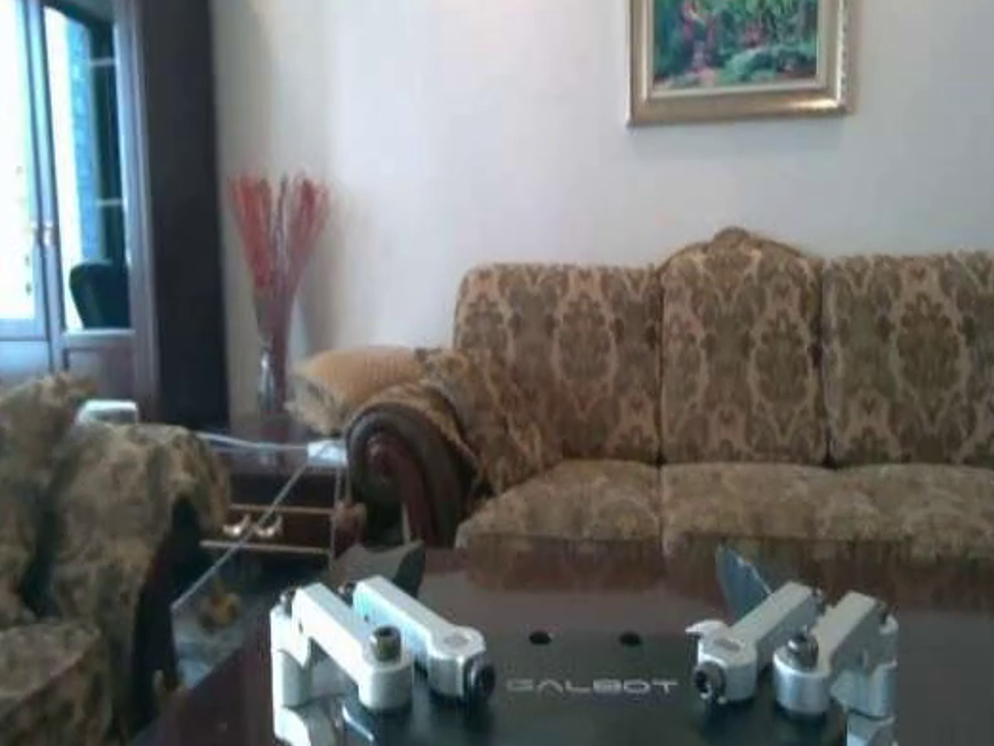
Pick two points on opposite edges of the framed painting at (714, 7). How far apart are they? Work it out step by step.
Actual size ≈ 79.7 cm
Endpoints: (632, 7), (849, 7)
Size in pixels = 849 − 632 = 217 px
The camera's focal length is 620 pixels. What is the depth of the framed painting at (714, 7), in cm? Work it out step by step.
Distance = focal length × actual size / size in pixels = 620 × 79.7 / 217 = 227.7 cm
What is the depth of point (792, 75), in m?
2.335
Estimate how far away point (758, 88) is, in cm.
236.2
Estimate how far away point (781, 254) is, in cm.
215.9
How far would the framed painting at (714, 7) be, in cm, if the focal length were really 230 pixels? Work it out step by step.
Distance = focal length × actual size / size in pixels = 230 × 79.7 / 217 = 84.5 cm
